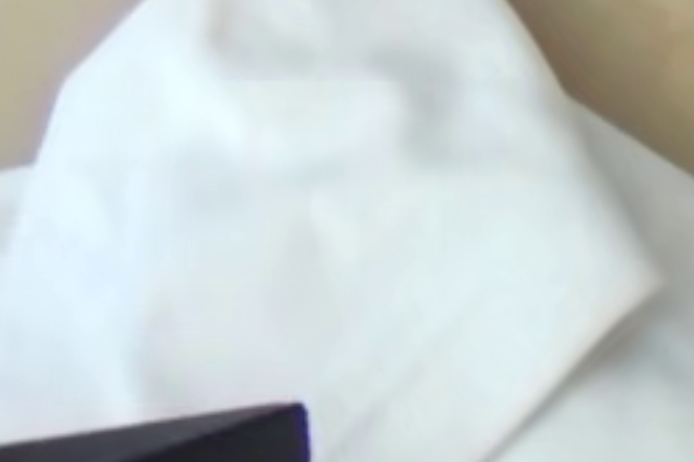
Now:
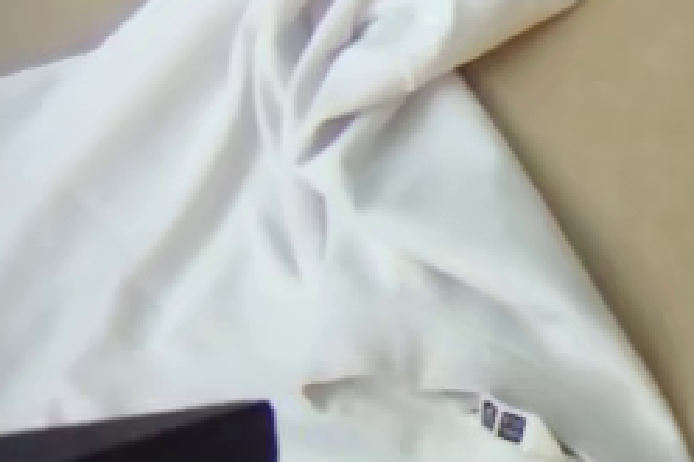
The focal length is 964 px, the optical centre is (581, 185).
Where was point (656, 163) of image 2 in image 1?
out of view
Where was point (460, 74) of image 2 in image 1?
[598, 368]
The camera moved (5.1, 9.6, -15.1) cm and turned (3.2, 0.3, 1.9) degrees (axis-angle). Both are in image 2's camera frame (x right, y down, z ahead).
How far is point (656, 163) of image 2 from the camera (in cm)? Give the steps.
Match in image 1: out of view, so can't triangulate
Depth ≈ 33.4 cm
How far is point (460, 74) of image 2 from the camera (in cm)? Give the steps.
Match in image 1: (598, 368)
Lens distortion: small
Corrected for the turn = (598, 368) rotated by (-3.2, -0.3, -1.9) degrees = (600, 424)
Parallax in y = 424 − 74 = 350 px
Pixels from centre = 424 − 185 = 239 px
Depth = (focal length × move down − pixels from centre × move ahead) / parallax = (964 × 9.6 − 239 × (-15.1)) / 350 = (9254.4 − (-3608.9)) / 350 = 12863.3 / 350 = 36.8 cm
